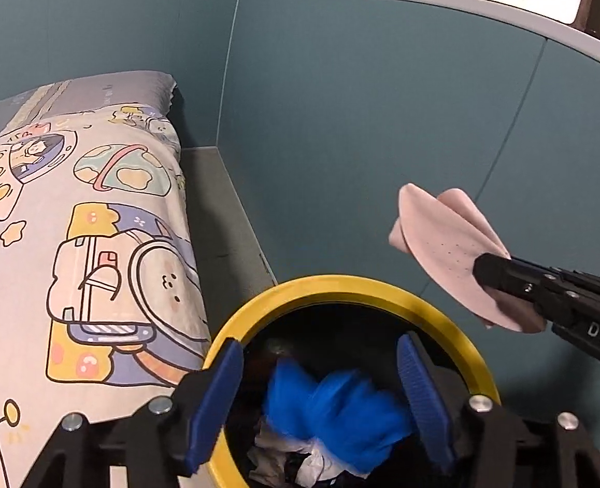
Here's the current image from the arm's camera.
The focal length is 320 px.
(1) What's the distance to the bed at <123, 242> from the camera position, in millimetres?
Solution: Roughly 328 mm.
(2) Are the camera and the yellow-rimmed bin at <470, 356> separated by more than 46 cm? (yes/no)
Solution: No
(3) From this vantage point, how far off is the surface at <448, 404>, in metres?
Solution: Maybe 0.07 m.
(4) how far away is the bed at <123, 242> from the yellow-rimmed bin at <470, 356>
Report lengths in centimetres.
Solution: About 40 cm, straight-line.
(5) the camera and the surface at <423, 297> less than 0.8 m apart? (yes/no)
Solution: Yes
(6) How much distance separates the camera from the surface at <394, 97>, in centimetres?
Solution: Roughly 45 cm from the viewpoint.
